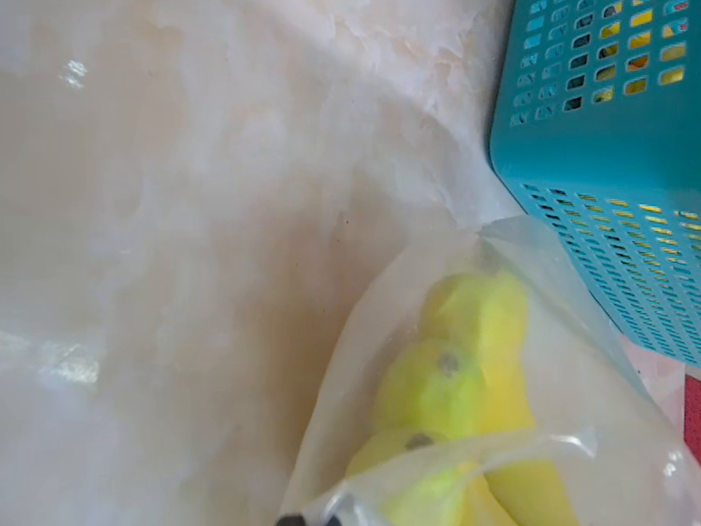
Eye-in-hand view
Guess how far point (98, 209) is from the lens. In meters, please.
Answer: Point (98, 209) sits about 0.145 m away.
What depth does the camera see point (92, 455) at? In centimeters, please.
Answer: Roughly 14.7 cm.
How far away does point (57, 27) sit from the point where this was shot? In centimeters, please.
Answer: Roughly 13.4 cm.
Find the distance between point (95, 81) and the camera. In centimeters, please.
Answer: Somewhere near 14.2 cm.
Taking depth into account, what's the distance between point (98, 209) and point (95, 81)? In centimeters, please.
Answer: roughly 3.0 cm
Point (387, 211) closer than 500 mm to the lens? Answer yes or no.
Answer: yes
